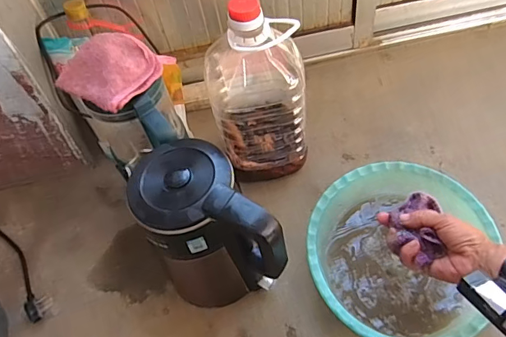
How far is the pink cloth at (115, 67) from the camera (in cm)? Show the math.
Opposite edges: (135, 36), (87, 100)
Actual size ≈ 10.9 cm
Apparent size = √((135 - 87)² + (100 - 36)²) = 80 px
Focal length ≈ 430 px
Depth = focal length × actual size / apparent size = 430 × 10.9 / 80 = 58.6 cm
